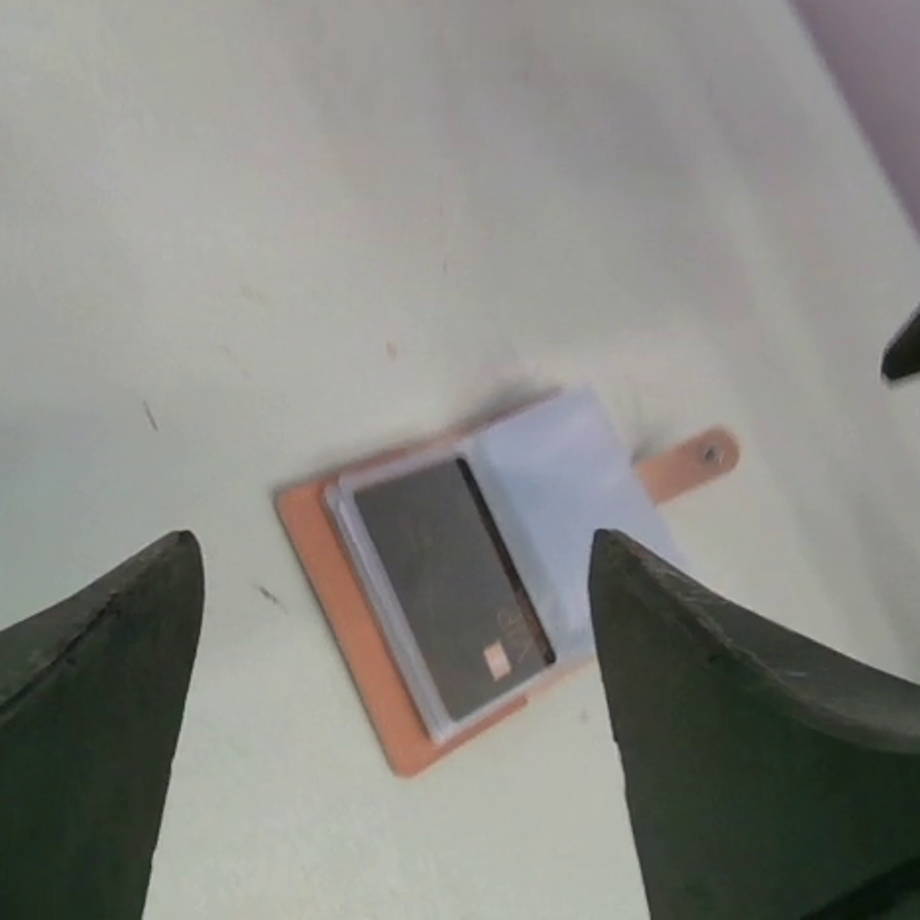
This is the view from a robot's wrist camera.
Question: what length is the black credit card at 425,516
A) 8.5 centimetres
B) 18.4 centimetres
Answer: A

